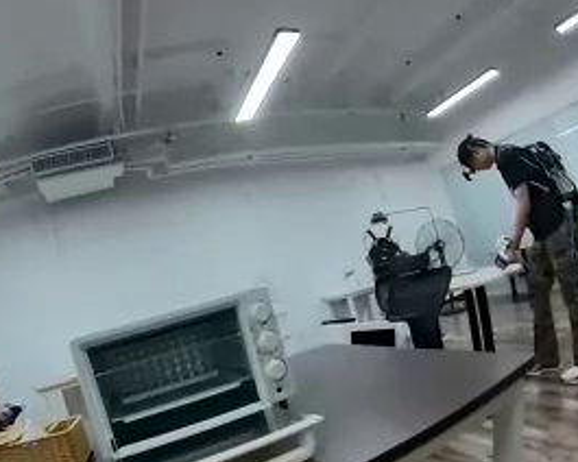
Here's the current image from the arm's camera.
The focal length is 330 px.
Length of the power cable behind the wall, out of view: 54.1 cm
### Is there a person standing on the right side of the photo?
Yes, a person is standing on the right side.

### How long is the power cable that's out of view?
The power cable is 54.1 cm long.

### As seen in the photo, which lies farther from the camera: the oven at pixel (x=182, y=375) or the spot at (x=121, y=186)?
the spot at (x=121, y=186)

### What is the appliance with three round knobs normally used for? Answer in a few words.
Baking or toasting food

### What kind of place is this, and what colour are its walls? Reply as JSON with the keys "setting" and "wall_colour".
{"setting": "indoor room", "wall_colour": "white"}

